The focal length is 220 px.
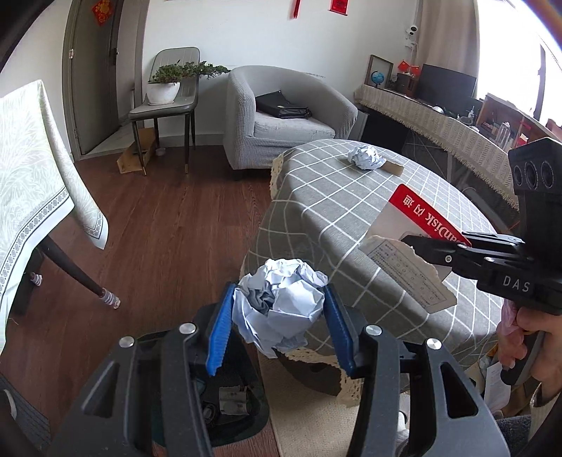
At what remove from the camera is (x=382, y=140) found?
1515 millimetres

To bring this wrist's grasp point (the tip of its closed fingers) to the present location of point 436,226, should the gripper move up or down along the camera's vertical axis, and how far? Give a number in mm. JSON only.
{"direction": "up", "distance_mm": 39}

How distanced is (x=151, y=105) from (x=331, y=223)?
1.37 m

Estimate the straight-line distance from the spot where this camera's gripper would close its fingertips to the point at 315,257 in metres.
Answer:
0.10

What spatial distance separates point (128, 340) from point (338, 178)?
1.002ft

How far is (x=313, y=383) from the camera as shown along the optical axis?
417mm

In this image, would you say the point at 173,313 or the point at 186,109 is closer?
the point at 173,313

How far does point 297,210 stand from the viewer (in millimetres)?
236

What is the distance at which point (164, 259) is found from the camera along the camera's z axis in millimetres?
765

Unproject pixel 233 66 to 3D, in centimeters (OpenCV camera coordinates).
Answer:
(-32.7, -119.9, 119.2)

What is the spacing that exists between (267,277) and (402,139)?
1962 mm

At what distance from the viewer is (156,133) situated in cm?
132.8

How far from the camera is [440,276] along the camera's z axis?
12.4 cm

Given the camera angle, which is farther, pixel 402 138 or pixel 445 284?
pixel 402 138

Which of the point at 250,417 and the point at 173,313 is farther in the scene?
the point at 173,313

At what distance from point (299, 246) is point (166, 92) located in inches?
51.60

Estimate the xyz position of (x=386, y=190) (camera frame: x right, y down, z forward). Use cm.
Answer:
(16.9, -6.7, 30.5)

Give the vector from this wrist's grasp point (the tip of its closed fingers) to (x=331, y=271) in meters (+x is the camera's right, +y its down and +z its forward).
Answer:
(0.048, 0.001, 0.061)

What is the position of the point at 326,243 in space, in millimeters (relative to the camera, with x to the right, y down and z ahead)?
(45, 9, 200)

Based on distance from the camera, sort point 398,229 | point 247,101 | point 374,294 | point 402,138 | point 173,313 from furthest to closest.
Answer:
point 402,138
point 247,101
point 173,313
point 374,294
point 398,229

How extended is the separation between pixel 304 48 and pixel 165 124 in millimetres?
1218

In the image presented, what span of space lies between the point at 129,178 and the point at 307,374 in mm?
1449

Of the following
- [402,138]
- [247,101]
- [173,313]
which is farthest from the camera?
[402,138]

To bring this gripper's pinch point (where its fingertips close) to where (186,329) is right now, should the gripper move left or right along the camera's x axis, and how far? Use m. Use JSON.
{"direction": "left", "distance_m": 0.036}

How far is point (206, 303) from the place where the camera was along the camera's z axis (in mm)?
670

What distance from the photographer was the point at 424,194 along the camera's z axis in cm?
33.2

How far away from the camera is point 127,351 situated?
0.06 m
